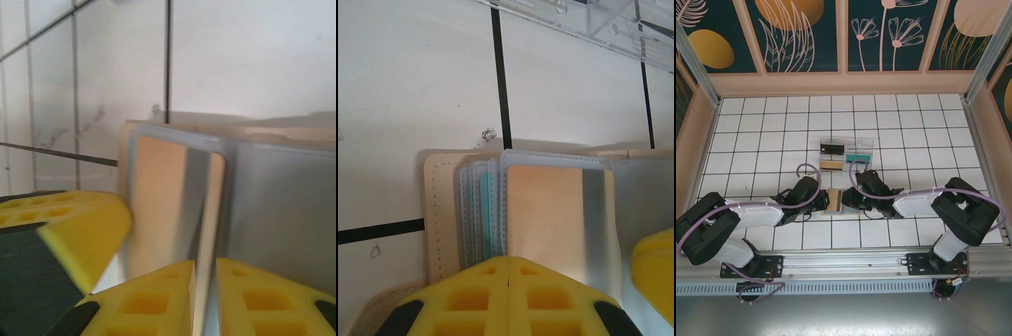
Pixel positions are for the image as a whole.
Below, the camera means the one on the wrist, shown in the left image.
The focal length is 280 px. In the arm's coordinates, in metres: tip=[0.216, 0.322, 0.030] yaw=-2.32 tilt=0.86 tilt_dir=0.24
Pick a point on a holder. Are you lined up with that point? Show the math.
Holder: at (292, 132)
Going straight down, the gripper lands at: (240, 257)
Gap right in the image ≈ 0.023 m
Gap up in the image ≈ 0.046 m
Image right, in the arm's axes = (cos(yaw), sin(yaw)) = (cos(-2.32), sin(-2.32)) = (-0.681, -0.732)
Image up, in the arm's axes = (-sin(yaw), cos(yaw)) = (0.732, -0.681)
Move = gap right × image right + gap up × image up = 0.023 × (-0.681, -0.732) + 0.046 × (0.732, -0.681) = (0.018, -0.048) m
New position = tip + move = (0.216, 0.322) + (0.018, -0.048) = (0.234, 0.274) m
Distance to move = √(0.018² + (-0.048)²) = 0.051 m
Lined up (within 0.02 m)? 0.051 ≥ 0.02, so no
